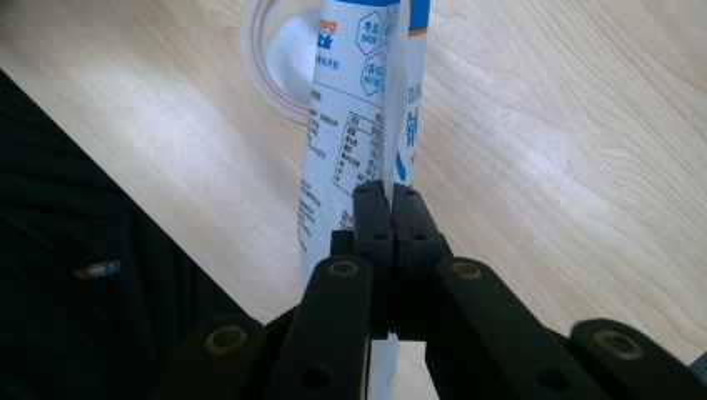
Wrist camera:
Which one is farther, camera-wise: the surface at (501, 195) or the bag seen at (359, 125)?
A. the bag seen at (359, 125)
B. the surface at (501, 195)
B
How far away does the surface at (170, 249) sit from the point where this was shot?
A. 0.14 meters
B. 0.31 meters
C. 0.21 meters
B
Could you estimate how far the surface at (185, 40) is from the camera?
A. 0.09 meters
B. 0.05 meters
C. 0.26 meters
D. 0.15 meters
C
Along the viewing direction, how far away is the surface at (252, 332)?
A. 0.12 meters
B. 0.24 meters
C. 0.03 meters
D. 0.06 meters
D
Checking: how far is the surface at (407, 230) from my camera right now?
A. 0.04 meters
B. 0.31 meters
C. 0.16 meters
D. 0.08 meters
D
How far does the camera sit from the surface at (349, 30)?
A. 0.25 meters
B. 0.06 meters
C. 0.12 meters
C
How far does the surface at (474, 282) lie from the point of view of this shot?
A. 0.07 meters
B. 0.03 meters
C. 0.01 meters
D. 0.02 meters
A
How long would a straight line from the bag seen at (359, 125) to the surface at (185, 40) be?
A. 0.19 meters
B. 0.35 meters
A
